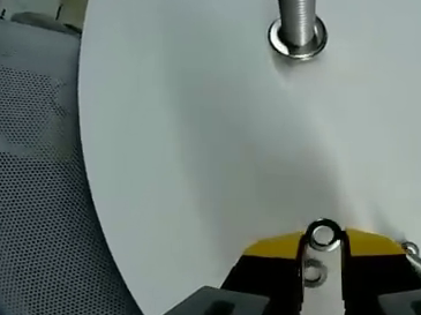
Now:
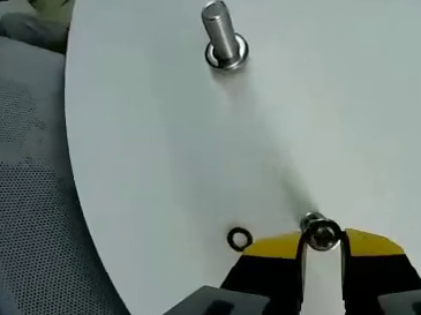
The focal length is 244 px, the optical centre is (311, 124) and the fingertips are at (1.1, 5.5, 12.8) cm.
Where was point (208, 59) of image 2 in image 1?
[270, 41]
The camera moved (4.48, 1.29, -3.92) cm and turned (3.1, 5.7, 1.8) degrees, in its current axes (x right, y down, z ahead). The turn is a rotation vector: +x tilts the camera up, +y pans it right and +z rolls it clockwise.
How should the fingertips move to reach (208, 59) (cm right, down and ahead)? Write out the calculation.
Same point in image 1: (270, 41)
Lens distortion: too large to triangulate
Estimated depth ≈ 18.6 cm
Right of the camera ≈ -8.7 cm
Down from the camera ≈ -5.4 cm
Offset = (right, down, depth) - fingertips = (-8.7, -5.4, 18.6) - (1.1, 5.5, 12.8) = (-9.8, -10.9, 5.8) cm
Between the fingers? no
